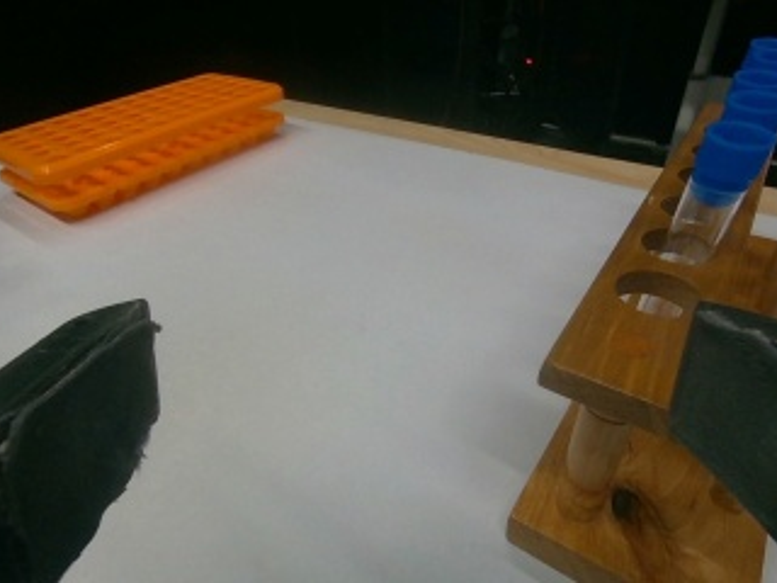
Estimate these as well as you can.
Would pulling the wooden tube rack located at [661, 528] to the right bring it closer to the centre of the photo?
no

If this photo were placed immediately to the right of another photo, would the wooden tube rack located at [661, 528] be closer to the join than to this photo's outer edge?
no

If the orange rack located at [93, 156] slid sideways at a constant speed, which way, right or left, would get it out of the photo later?
right

